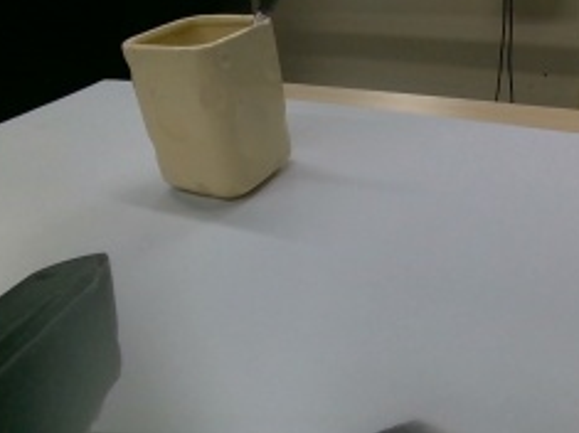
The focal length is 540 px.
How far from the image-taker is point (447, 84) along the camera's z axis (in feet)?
5.049

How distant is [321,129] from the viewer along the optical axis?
469mm

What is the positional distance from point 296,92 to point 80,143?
0.809 feet

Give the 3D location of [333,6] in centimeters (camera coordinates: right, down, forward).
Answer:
(13.7, -63.5, 162.9)

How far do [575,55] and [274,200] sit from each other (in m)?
1.256

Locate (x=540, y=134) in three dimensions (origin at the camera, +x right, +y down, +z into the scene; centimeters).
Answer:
(19.4, -6.4, 40.2)

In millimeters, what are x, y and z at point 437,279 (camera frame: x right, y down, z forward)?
(78, 33, 275)

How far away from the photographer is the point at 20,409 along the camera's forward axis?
0.066m

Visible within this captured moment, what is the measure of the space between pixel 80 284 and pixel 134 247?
0.277 m

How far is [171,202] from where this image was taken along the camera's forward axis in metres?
0.395

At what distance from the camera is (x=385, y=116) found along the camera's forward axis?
18.65 inches

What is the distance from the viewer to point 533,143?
1.272 ft

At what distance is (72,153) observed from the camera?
505mm

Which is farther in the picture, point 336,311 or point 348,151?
point 348,151

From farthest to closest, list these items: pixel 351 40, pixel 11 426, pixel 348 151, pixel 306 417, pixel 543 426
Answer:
pixel 351 40 > pixel 348 151 > pixel 306 417 > pixel 543 426 > pixel 11 426

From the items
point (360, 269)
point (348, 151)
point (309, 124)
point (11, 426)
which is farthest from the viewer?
point (309, 124)

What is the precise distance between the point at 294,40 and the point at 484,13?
0.624 meters

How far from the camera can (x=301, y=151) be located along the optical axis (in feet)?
1.428

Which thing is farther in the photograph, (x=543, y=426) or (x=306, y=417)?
(x=306, y=417)

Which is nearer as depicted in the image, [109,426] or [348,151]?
[109,426]

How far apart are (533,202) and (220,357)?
210 mm

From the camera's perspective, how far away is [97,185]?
438 millimetres

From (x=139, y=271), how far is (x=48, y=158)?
0.239 metres
